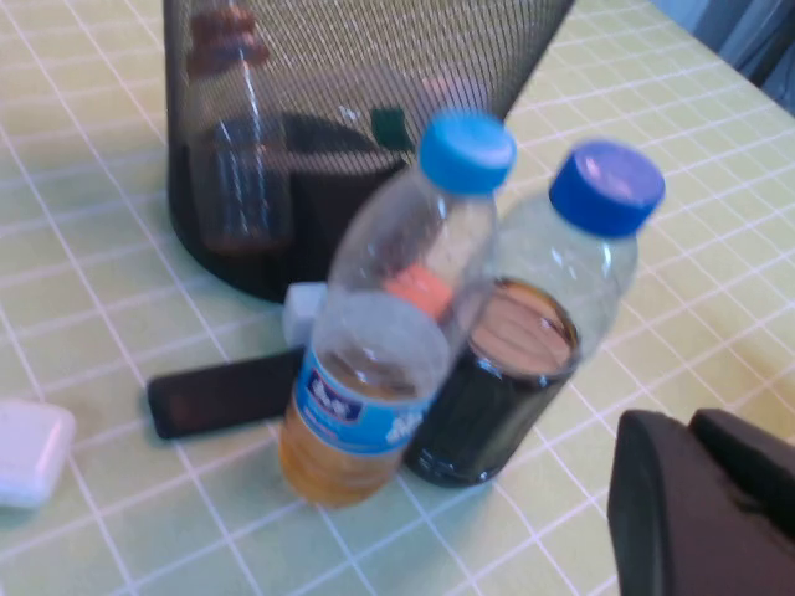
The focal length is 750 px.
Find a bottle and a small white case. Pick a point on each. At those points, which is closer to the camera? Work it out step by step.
Bottle: at (410, 286), depth ≈ 27.4 cm
Small white case: at (37, 431), depth ≈ 35.9 cm
Depths: 27.4 < 35.9
Closer: bottle
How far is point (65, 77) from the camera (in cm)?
54.5
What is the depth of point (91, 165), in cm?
49.8
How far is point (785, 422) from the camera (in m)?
0.503
